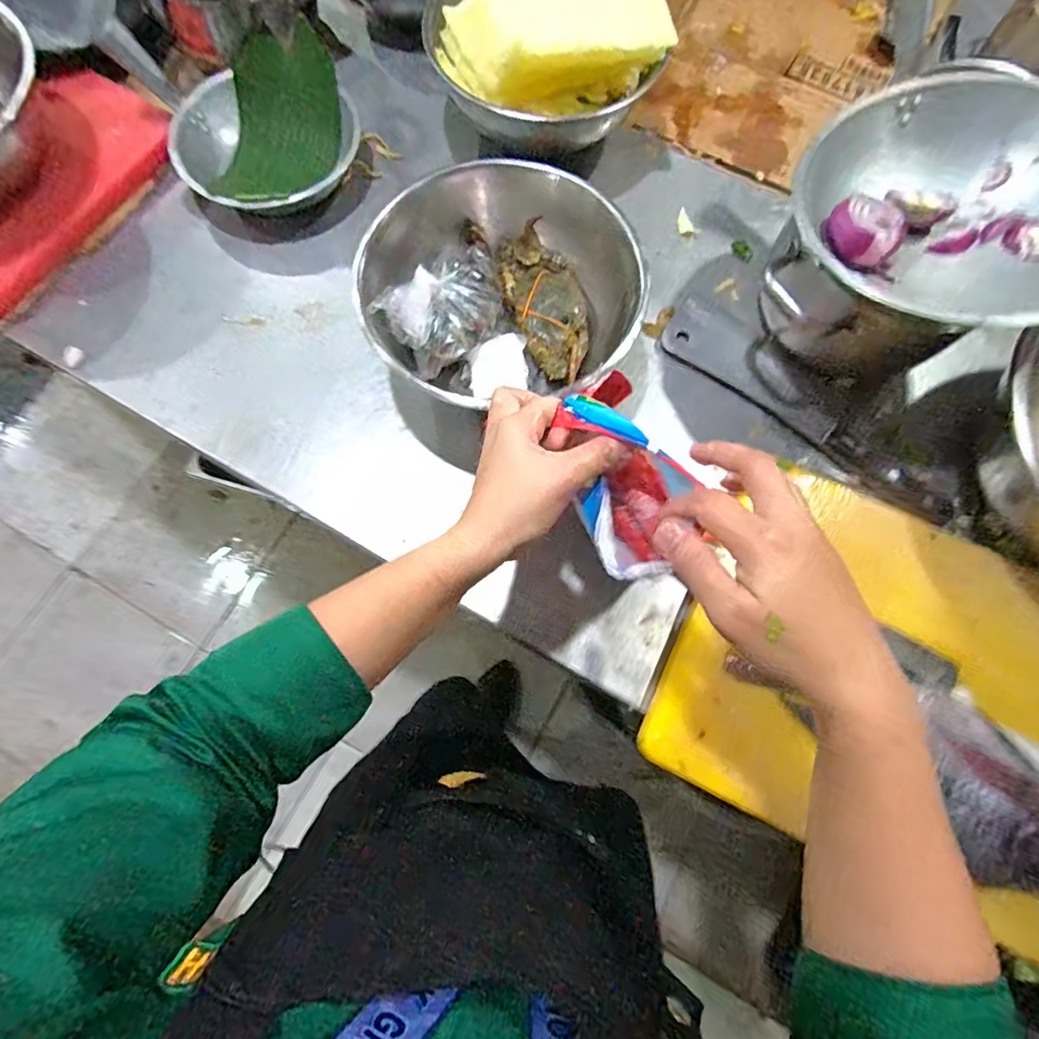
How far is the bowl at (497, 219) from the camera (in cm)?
51.7
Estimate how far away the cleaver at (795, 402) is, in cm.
53.4
